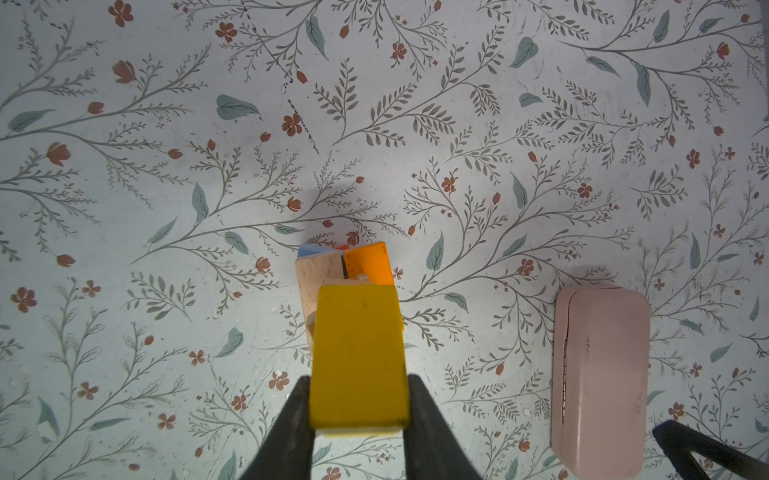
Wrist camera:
From the image, the width of the yellow block at (359, 385) is estimated at 2.9 cm.
Relative to the camera, the yellow block at (359, 385) sits at a depth of 8.1 cm.
